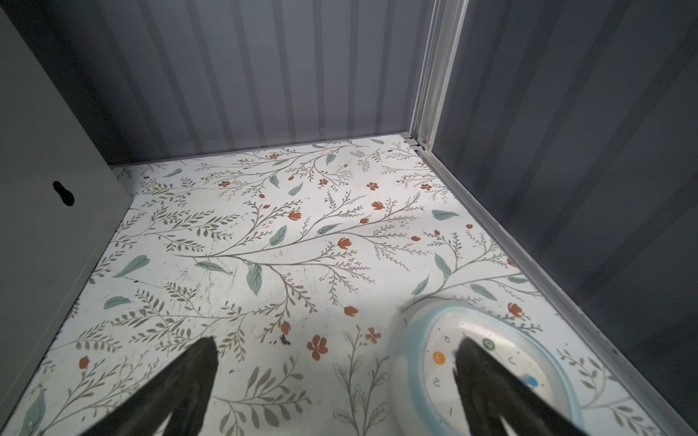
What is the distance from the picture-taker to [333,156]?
407 mm

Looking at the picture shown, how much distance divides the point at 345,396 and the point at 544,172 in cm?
30.3

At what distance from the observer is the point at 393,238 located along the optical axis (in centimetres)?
27.7

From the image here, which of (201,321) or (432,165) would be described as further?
(432,165)

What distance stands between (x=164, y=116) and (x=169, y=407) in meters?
0.454

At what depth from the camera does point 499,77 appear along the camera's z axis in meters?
0.321

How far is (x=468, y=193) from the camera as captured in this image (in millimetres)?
394

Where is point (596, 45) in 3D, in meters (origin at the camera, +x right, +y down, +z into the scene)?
(0.233, -0.140, 0.220)

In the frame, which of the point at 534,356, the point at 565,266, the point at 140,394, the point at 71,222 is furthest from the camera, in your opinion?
the point at 565,266

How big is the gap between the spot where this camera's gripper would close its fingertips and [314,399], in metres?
0.107

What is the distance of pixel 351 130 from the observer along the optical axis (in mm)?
484

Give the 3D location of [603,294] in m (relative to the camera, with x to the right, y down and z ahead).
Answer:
(0.262, 0.075, 0.239)

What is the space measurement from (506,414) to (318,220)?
0.813 feet

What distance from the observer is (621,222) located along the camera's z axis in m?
0.219

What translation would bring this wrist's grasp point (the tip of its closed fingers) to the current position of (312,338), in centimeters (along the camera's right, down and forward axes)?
(-1.9, 4.6, 10.6)

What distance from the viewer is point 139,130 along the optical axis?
0.406m

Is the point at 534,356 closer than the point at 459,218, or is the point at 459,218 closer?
the point at 534,356

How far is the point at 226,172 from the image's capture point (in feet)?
1.238

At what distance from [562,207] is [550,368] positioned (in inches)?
7.21

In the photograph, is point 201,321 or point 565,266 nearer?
point 201,321

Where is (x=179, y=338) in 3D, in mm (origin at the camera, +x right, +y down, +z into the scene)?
(-129, 98, 202)

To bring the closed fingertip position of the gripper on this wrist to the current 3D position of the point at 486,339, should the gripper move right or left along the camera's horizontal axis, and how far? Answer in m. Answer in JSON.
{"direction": "right", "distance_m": 0.107}

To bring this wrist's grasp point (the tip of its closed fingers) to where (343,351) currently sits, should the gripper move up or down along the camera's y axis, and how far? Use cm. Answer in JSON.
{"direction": "down", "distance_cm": 5.2}

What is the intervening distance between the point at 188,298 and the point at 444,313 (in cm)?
22.1

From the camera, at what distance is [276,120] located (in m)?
0.441

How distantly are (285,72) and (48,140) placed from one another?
29.4cm

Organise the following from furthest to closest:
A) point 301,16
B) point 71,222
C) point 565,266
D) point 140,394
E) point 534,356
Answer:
point 301,16 > point 565,266 > point 71,222 > point 534,356 > point 140,394
